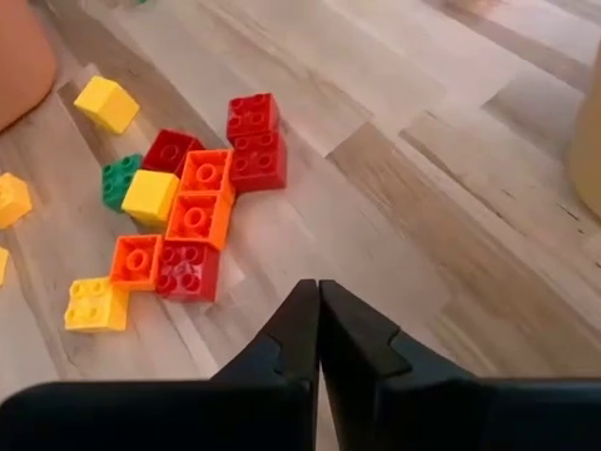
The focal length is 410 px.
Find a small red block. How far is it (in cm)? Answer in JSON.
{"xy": [254, 117], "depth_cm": 27.3}
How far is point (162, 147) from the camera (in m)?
0.285
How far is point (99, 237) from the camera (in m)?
0.299
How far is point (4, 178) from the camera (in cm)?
32.3
